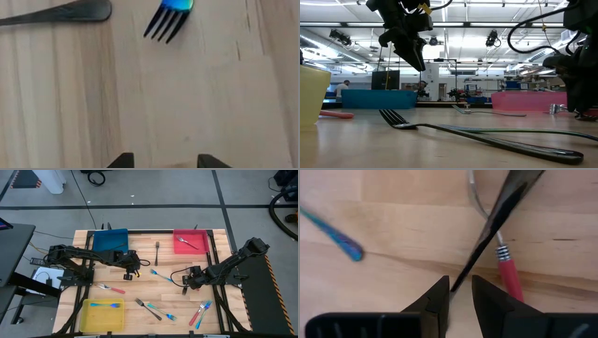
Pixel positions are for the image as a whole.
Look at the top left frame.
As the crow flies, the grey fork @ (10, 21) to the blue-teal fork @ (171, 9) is 14.2 cm.
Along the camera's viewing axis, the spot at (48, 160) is 24.0 cm out.
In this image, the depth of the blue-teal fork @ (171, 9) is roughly 23.7 cm.
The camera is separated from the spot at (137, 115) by 23.1 cm.
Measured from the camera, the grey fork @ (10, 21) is 27.3 cm away.
